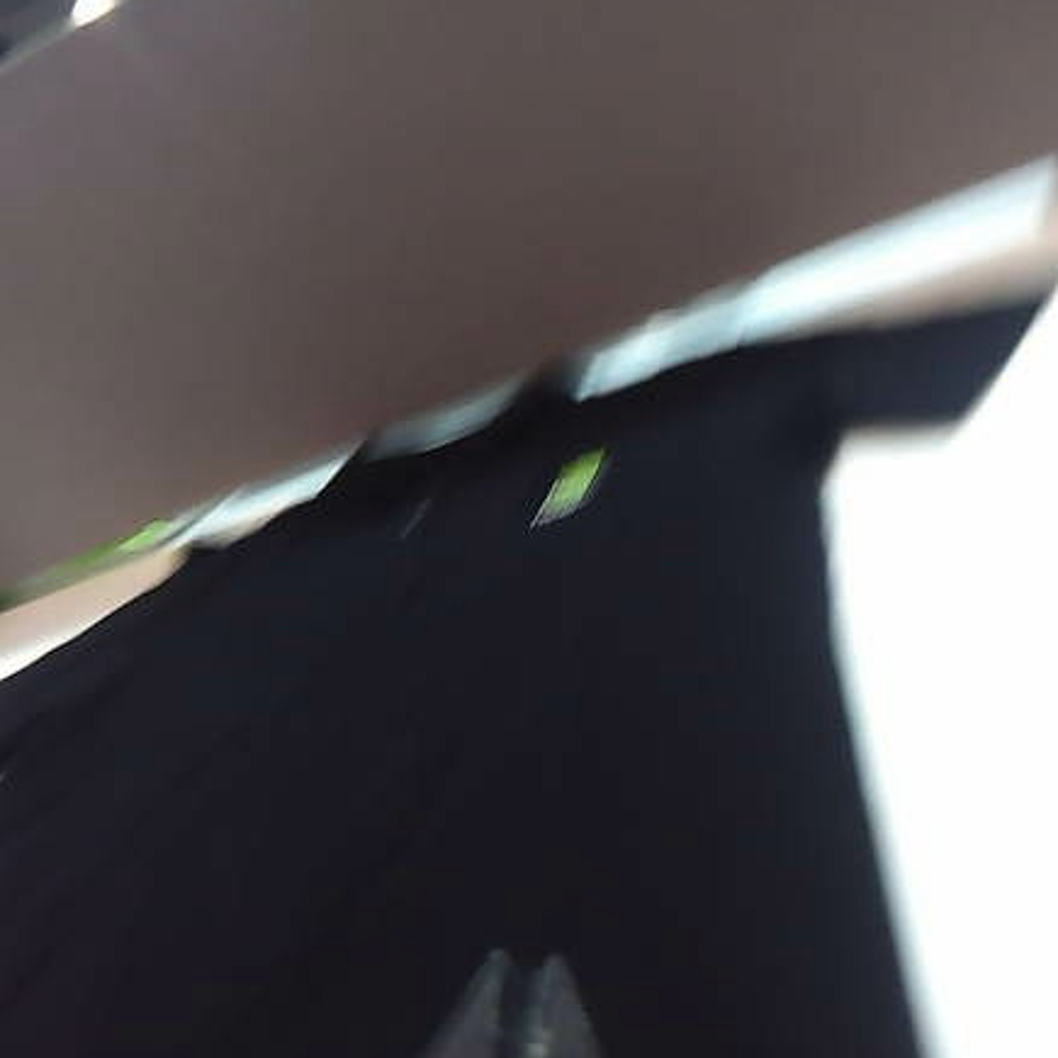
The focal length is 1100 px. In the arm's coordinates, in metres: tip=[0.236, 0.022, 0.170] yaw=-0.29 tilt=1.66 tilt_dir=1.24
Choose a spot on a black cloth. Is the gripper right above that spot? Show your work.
Black cloth: pixel (421, 728)
Going straight down, the gripper lands: below the picture
Error right in the picture ≈ -0.152 m
Error up in the picture ≈ 0.318 m
Picture right, in the arm's axes = (cos(yaw), sin(yaw)) = (cos(-0.29), sin(-0.29)) = (0.958, -0.286)
Picture up, in the arm's axes = (-sin(yaw), cos(yaw)) = (0.286, 0.958)
Move = error right * picture right + error up * picture up = -0.152 * (0.958, -0.286) + 0.318 * (0.286, 0.958) = (-0.055, 0.348) m
Goal = tip + move = (0.236, 0.022) + (-0.055, 0.348) = (0.181, 0.370) m
Distance to move = sqrt((-0.055)^2 + 0.348^2) = 0.352 m
Lined up (within 0.02 m)? 0.352 >= 0.02, so no
